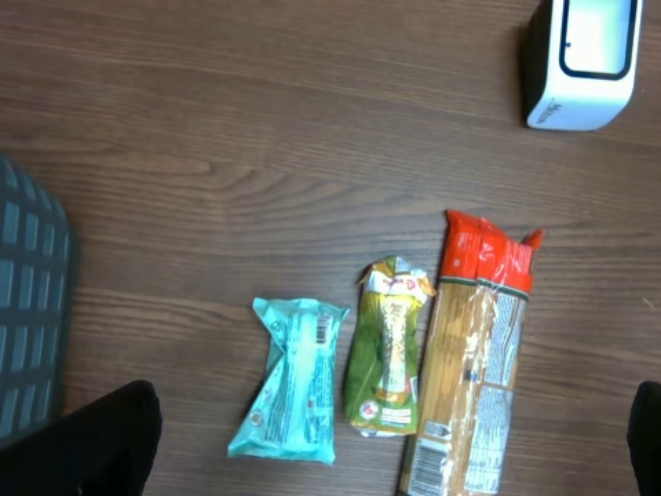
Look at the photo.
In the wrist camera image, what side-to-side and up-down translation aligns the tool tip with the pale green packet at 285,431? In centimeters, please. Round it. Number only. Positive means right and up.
(-8, -20)
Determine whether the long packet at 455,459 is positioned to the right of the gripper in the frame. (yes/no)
yes
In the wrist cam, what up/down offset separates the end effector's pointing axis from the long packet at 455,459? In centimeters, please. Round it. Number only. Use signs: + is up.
-23
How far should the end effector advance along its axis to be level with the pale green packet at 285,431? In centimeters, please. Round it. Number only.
17
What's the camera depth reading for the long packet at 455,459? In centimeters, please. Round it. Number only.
35
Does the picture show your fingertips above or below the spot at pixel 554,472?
above
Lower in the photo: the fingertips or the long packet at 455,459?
the long packet at 455,459
